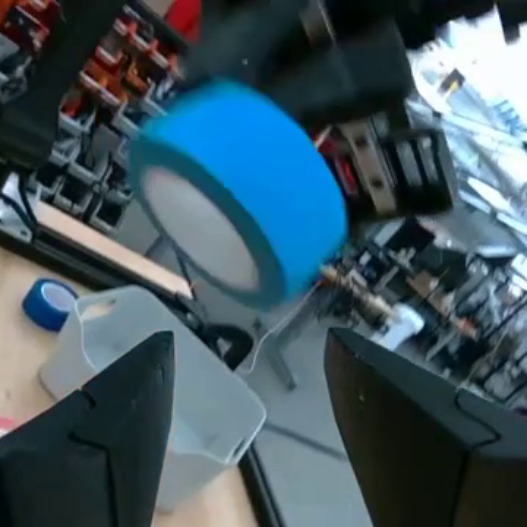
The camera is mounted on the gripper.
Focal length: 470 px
If the grey bin seen at (117,315) is the target, which direction of camera turn would correct the aim, left or right?

left

In which direction, right or left, would the grey bin seen at (117,315) travel across the frame if it were taken away from the middle?

left

